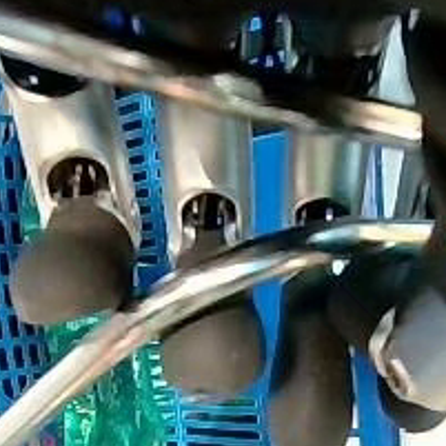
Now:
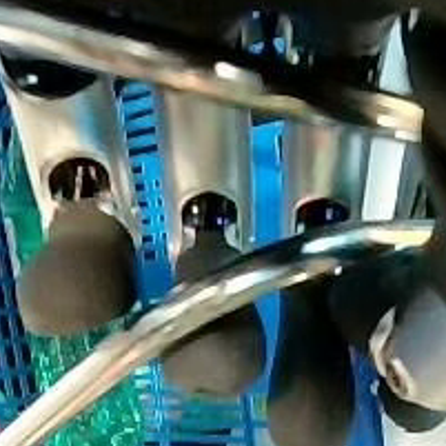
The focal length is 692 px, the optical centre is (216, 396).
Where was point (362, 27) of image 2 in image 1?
on the gripper
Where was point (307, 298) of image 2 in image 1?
on the gripper
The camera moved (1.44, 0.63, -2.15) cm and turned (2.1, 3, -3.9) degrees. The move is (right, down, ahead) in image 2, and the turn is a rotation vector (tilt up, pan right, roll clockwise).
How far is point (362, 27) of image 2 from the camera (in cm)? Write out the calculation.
Same point in image 1: it moves with the camera, so can't triangulate
Estimated depth ≈ 9.3 cm
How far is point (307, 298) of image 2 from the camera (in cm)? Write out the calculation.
Same point in image 1: it moves with the camera, so can't triangulate
Estimated depth ≈ 13.4 cm
